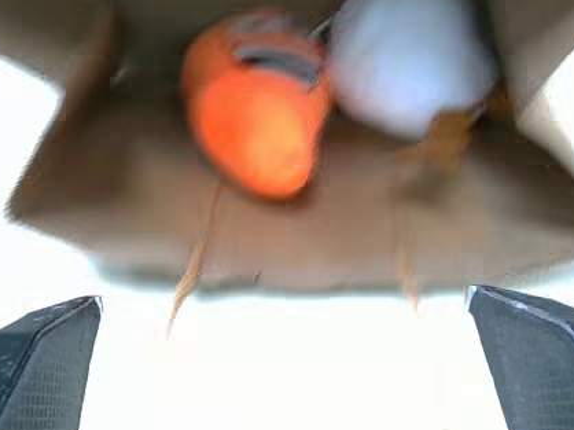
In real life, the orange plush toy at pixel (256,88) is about 7.9 centimetres long.
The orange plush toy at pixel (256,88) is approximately 5.6 centimetres in width.
